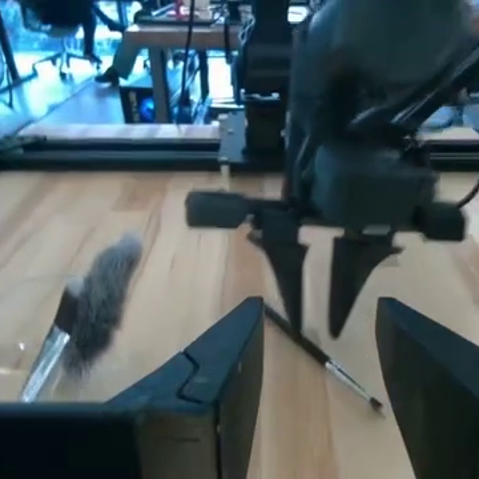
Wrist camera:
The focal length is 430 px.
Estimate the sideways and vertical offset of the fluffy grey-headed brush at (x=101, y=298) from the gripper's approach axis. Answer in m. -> 0.096m to the left / 0.038m down.
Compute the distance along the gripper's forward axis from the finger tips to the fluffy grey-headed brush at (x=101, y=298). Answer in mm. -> 84mm.
